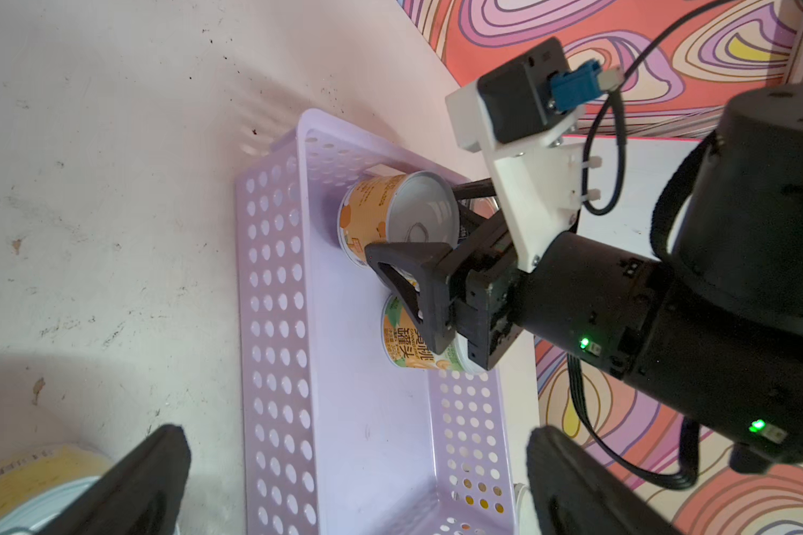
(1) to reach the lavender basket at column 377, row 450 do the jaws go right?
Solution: yes
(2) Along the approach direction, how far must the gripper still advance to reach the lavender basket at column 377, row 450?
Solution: The lavender basket at column 377, row 450: 15.1 centimeters.
